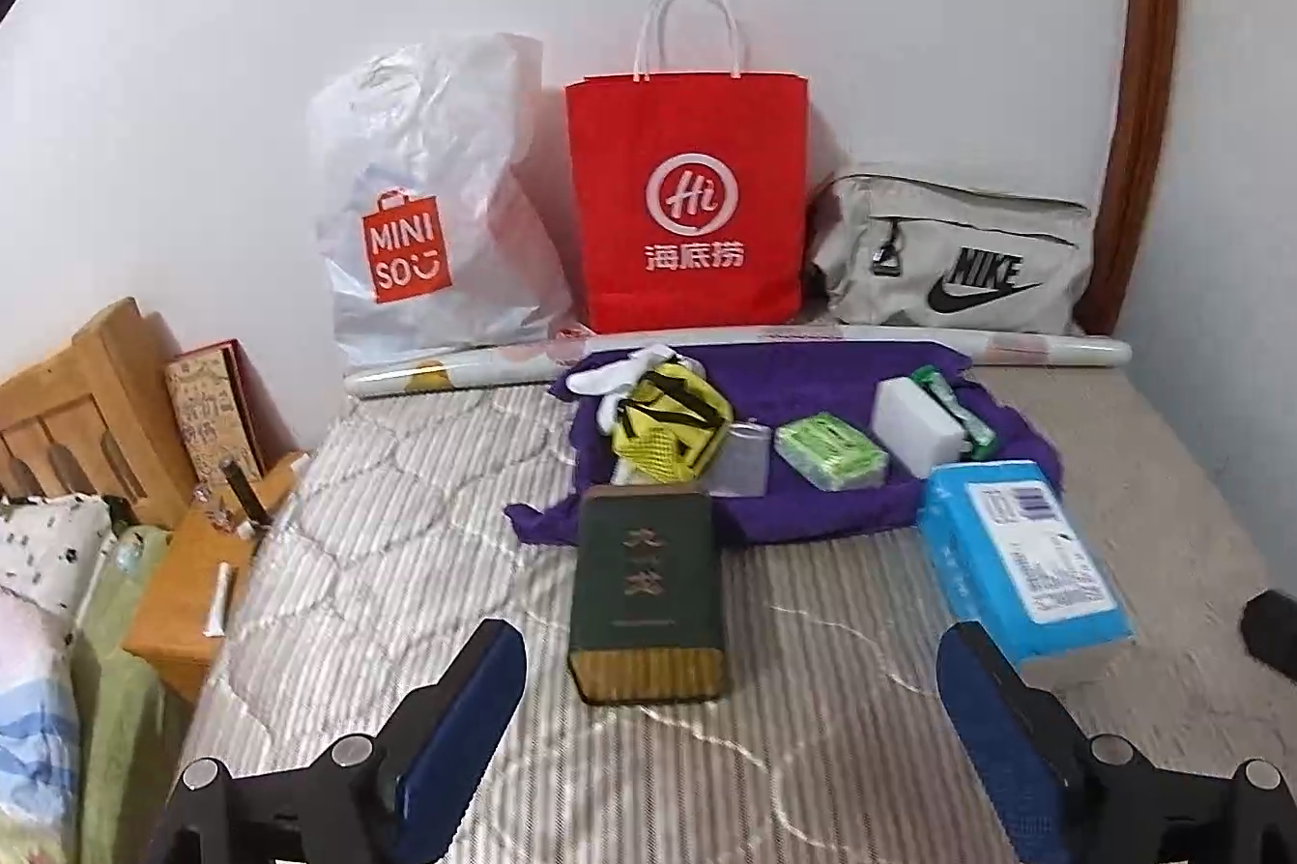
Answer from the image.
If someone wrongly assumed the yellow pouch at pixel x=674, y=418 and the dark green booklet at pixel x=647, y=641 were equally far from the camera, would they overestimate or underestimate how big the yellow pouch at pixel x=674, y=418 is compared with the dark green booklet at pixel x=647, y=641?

underestimate

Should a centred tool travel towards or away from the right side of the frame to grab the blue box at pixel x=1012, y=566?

towards

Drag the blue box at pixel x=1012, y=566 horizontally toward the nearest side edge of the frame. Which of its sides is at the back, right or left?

left

